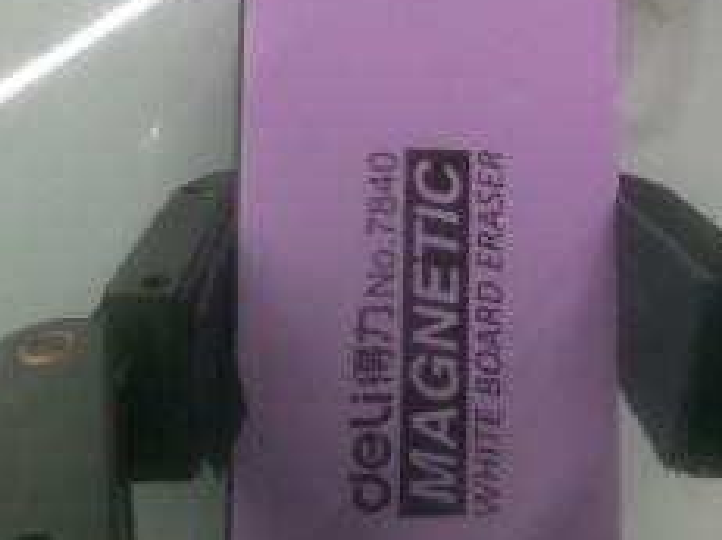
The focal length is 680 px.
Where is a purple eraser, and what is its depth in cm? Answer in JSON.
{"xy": [429, 76], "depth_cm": 8.2}
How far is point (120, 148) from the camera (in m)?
0.101
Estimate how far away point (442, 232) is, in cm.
8.1
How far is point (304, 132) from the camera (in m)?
0.080
